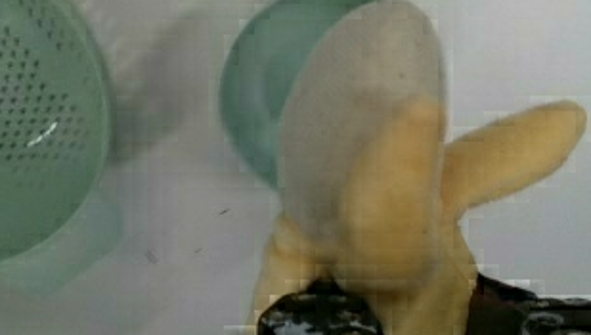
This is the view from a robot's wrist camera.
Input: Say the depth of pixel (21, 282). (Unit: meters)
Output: 0.370
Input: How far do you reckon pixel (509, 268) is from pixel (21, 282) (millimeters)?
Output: 308
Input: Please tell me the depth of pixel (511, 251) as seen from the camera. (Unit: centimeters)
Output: 37.4
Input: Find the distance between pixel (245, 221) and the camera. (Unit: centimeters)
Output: 37.7
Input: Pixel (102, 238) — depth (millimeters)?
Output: 373
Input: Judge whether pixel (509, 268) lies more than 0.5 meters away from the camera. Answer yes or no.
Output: No
